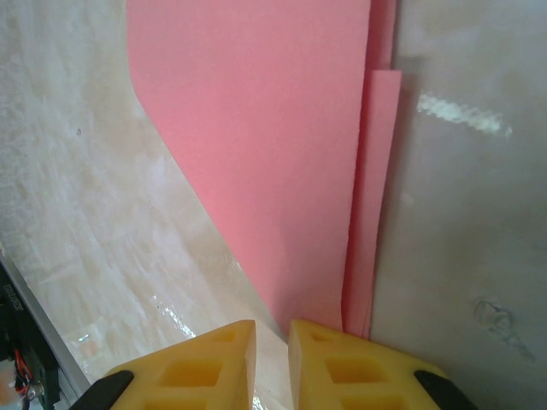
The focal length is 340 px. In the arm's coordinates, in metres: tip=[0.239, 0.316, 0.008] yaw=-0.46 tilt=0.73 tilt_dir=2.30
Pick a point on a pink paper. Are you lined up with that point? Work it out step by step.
Pink paper: pixel (248, 85)
Spot straight below the gripper: (280, 332)
Offset right in the picture: about -0.006 m
Offset up in the picture: about 0.066 m
Picture right, in the arm's axes = (cos(yaw), sin(yaw)) = (cos(-0.46), sin(-0.46)) = (0.896, -0.444)
Picture up, in the arm's axes = (-sin(yaw), cos(yaw)) = (0.444, 0.896)
Move = offset right * picture right + offset up * picture up = -0.006 * (0.896, -0.444) + 0.066 * (0.444, 0.896) = (0.024, 0.062) m
New position = tip + move = (0.239, 0.316) + (0.024, 0.062) = (0.263, 0.378) m
Distance to move = sqrt(0.024^2 + 0.062^2) = 0.066 m
Lined up (within 0.02 m)? 0.066 >= 0.02, so no
